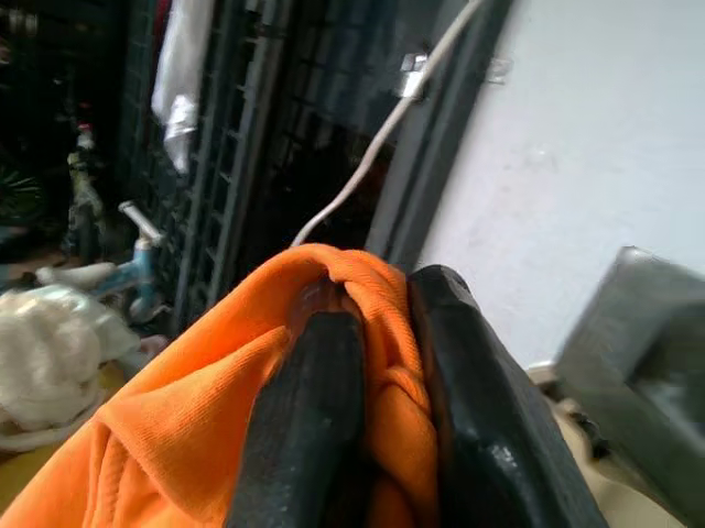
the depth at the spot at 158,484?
7.8 centimeters
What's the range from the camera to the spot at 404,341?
7.1 centimeters
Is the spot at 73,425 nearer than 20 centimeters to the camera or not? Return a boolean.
false
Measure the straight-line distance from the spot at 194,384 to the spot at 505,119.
61.6 centimeters
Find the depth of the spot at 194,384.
8.7 centimeters
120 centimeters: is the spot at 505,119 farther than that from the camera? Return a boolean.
false
